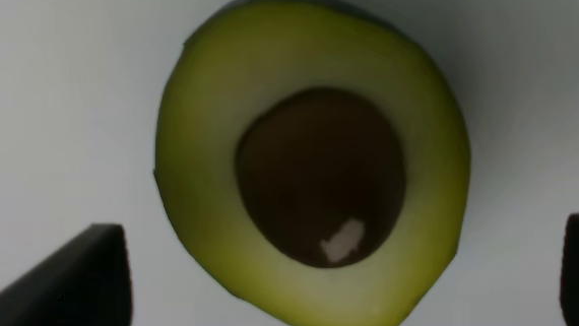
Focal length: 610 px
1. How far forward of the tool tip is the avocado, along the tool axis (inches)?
0.3 in
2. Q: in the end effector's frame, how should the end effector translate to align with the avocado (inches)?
0.3 in to the left and 0.8 in up
